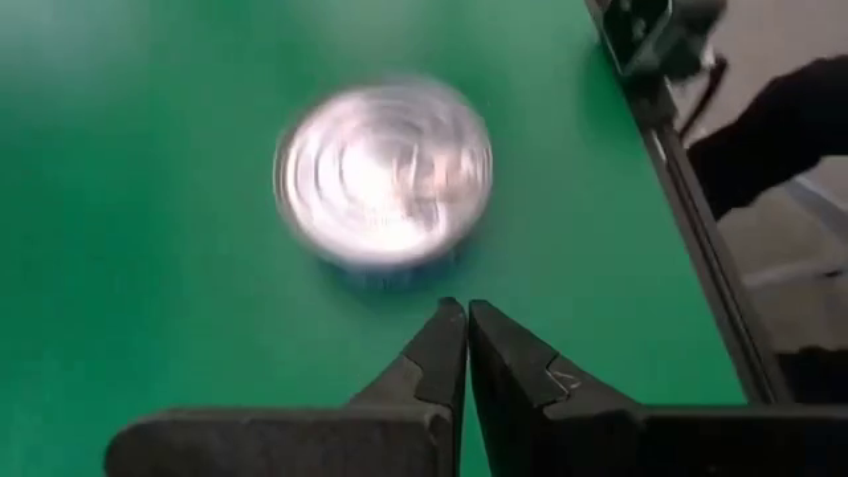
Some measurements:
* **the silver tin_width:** 3.3 inches
